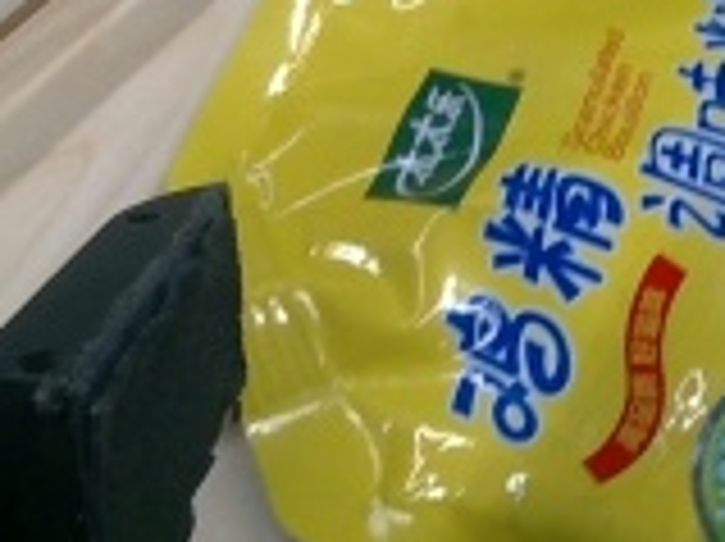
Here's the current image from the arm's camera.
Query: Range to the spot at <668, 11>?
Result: From the viewpoint of this photo, the spot at <668, 11> is 18.8 cm away.
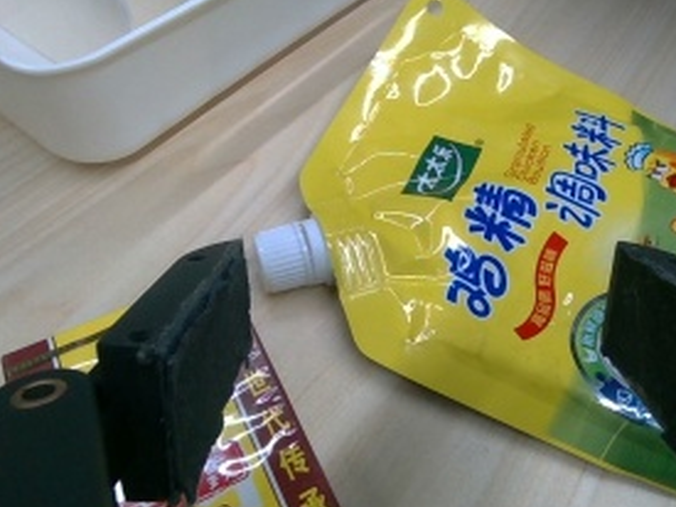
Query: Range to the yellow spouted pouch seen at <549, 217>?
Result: From the viewpoint of this photo, the yellow spouted pouch seen at <549, 217> is 17.2 cm away.
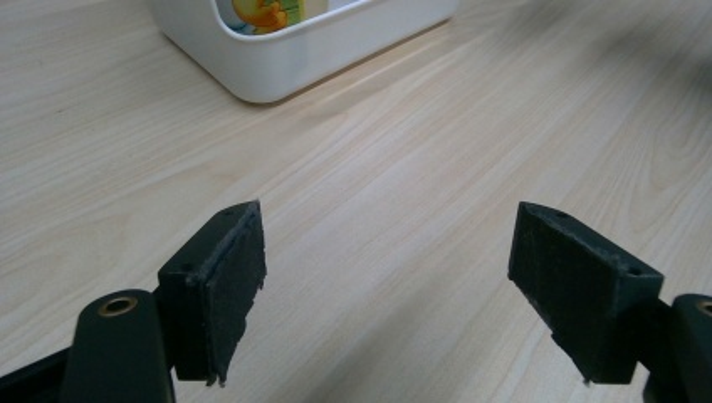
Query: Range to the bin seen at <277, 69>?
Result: From the viewpoint of this photo, the bin seen at <277, 69> is 20.3 cm away.
